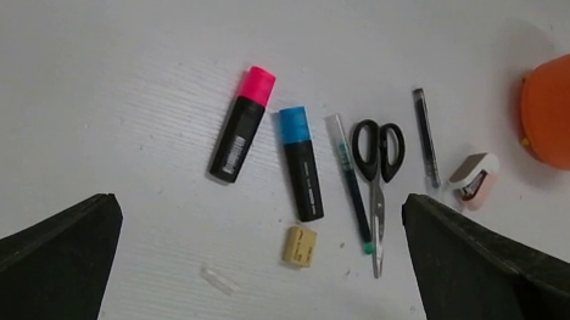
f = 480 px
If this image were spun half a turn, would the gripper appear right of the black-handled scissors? yes
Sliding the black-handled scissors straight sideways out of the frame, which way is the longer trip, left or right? left
